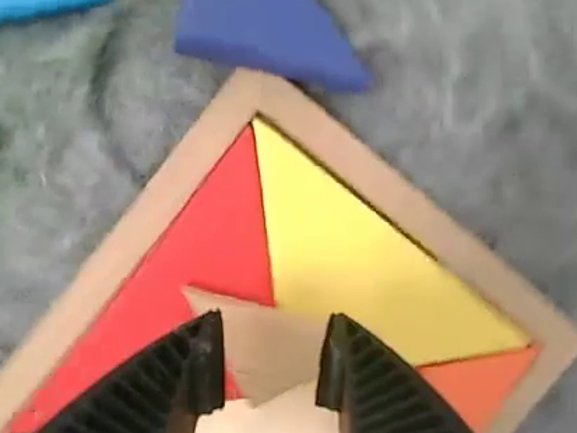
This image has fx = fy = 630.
closer to viewer the square wooden tray seen at (116,260) vs point (386,372) = point (386,372)
closer to viewer point (375,395) vs point (87,113) = point (375,395)
closer to viewer point (221,162) vs point (496,168) = point (221,162)
distance from the square wooden tray seen at (116,260) to point (282,266) (cm) = 4.2
